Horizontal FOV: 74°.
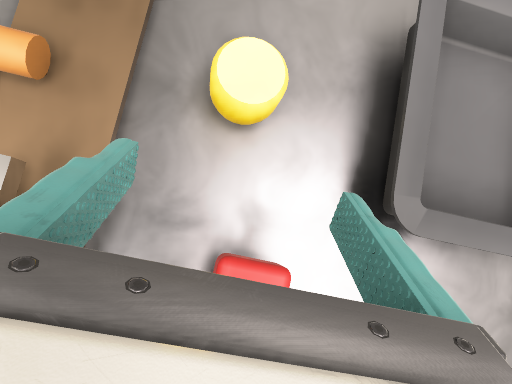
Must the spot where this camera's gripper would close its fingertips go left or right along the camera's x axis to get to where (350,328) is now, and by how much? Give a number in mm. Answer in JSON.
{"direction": "right", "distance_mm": 28}

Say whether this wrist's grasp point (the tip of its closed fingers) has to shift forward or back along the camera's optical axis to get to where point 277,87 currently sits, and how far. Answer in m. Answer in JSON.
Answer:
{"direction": "forward", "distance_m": 0.062}

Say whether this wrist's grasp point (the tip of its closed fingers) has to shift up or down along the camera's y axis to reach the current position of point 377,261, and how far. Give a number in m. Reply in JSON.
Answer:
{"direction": "down", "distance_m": 0.030}

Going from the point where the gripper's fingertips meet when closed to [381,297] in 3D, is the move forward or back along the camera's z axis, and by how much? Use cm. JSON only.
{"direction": "back", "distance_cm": 5.7}

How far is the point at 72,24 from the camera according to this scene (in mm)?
262

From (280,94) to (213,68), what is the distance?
0.169ft

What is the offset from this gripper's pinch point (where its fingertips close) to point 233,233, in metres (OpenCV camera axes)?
(-0.009, 0.036, 0.090)

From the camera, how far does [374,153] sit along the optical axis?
30.3 centimetres

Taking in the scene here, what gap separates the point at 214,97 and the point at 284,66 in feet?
0.188

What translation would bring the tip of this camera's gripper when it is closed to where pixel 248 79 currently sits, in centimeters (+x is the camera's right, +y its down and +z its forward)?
(0.3, -7.8, 5.9)

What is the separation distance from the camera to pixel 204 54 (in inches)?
11.29

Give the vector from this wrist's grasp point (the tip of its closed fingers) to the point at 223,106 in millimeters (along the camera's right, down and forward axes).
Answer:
(-16, -62, 72)

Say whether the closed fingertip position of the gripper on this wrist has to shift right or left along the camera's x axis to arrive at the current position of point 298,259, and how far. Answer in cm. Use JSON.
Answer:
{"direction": "right", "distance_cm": 4.4}

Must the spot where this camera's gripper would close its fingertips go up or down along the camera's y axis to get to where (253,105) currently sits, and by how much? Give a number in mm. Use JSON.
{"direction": "up", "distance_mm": 59}

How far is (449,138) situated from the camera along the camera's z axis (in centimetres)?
31.3

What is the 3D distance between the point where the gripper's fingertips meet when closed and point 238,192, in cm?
9.4

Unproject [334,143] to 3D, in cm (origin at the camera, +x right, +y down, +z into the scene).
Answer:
(6.8, -4.2, 29.8)

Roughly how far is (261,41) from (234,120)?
0.202 feet

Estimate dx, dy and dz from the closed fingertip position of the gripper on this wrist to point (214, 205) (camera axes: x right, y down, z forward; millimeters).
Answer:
(-25, 13, 90)

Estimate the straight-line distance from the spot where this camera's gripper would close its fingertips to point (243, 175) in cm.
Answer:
9.7
